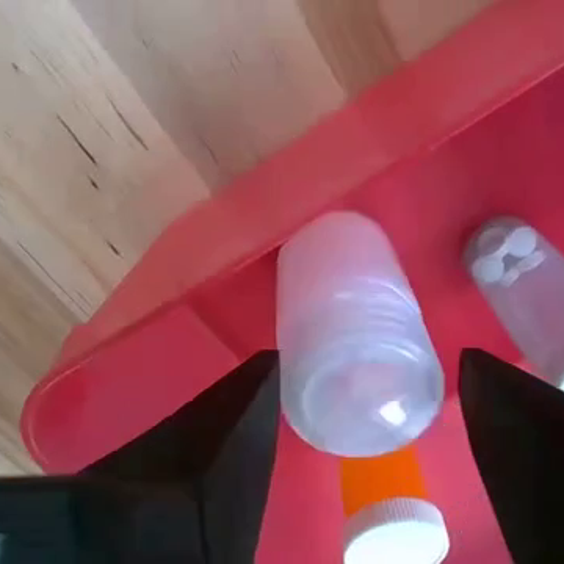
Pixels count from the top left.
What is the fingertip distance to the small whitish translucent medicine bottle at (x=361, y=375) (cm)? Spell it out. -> Two centimetres
